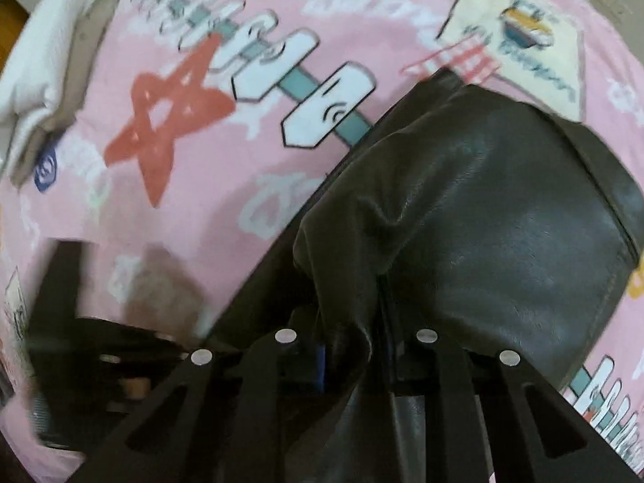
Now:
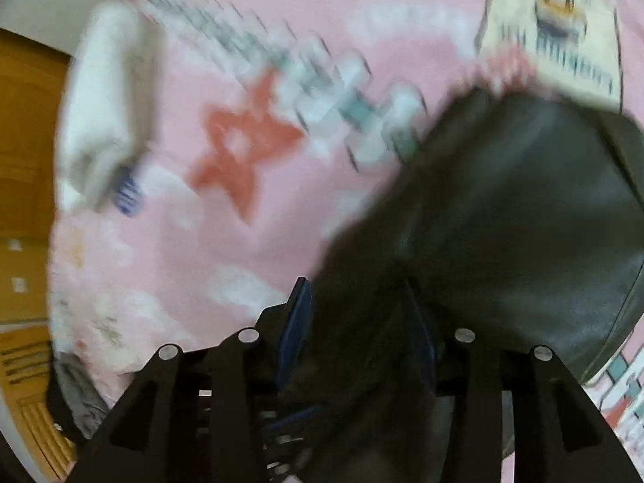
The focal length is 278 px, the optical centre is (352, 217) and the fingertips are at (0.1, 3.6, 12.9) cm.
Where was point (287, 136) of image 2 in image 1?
[217, 108]
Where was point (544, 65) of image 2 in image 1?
[506, 67]
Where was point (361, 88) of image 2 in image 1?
[307, 65]
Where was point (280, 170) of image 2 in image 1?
[201, 144]
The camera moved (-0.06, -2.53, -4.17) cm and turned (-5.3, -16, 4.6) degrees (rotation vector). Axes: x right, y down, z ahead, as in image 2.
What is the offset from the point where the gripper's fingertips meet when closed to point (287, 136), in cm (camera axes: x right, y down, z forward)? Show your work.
Match in image 1: (217, 108)
Lens distortion: too large to triangulate
Depth ≈ 25.5 cm
Right of the camera ≈ -6.2 cm
Down from the camera ≈ -7.8 cm
From the fingertips = (right, down, depth) - fingertips = (-6.2, -7.8, 25.5) - (0.1, 3.6, 12.9) = (-6.3, -11.4, 12.6) cm
Is that point where the fingertips would close? no
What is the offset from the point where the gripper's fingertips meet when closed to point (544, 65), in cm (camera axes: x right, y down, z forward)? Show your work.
Match in image 1: (506, 67)
Lens distortion: noticeable, but triangulation still works here
Without the rotation = (506, 67) rotated by (5.3, 16, -4.6) degrees = (627, -30)
Disparity in y = -30 - 65 = -95 px
Pixels from centre = -30 - 217 = -247 px
Depth = (focal length * move down - pixels from centre * move ahead) / disparity = (278 * (-2.53) - (-247) * (-4.17)) / (-95) = (-703.34 - 1029.99) / (-95) = -1733.33 / (-95) = 18.2 cm
Right of the camera ≈ 18.0 cm
Down from the camera ≈ -14.2 cm
From the fingertips = (right, down, depth) - fingertips = (18.0, -14.2, 18.2) - (0.1, 3.6, 12.9) = (17.9, -17.8, 5.3) cm
Is that point where the fingertips would close? no
